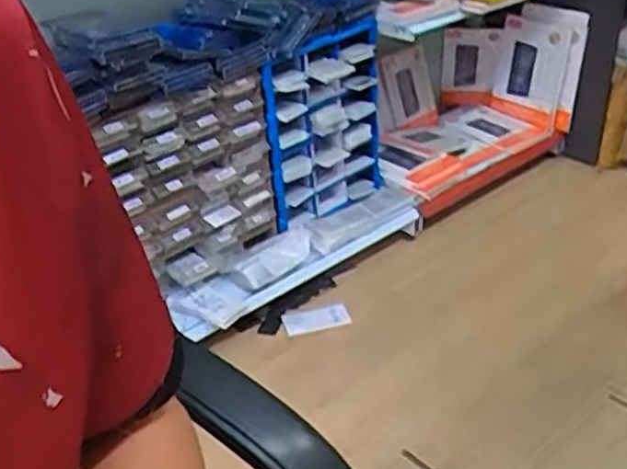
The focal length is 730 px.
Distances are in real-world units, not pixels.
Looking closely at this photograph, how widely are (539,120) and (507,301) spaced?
74.6 cm

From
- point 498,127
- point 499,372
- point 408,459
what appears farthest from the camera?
point 498,127

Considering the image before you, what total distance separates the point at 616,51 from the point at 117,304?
224.1 cm

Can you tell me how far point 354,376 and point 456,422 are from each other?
0.245 m

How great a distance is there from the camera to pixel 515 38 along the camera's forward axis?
2289 mm

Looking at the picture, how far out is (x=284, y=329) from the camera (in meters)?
1.676

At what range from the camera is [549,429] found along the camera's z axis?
54.97 inches

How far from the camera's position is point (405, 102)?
2.290m

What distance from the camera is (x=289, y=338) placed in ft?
5.408

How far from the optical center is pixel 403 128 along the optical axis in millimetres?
2259

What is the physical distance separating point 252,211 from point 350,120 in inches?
14.36

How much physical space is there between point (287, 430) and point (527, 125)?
75.15 inches

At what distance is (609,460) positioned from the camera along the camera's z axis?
131.7 cm

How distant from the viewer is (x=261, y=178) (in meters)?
1.699

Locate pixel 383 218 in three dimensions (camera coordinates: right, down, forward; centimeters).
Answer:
(17.7, -4.1, 184.3)

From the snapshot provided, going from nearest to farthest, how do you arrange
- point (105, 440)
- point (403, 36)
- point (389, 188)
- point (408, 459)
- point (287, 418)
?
point (105, 440)
point (287, 418)
point (408, 459)
point (403, 36)
point (389, 188)

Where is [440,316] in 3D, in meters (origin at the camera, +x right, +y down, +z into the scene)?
(0.302, 0.196, 1.741)

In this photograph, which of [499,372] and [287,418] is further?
[499,372]

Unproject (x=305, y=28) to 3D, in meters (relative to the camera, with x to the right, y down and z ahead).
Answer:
(-0.019, -0.471, 1.663)

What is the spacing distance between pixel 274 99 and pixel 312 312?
51.4 cm

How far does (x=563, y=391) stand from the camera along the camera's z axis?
147.5 centimetres

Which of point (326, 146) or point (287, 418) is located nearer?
point (287, 418)
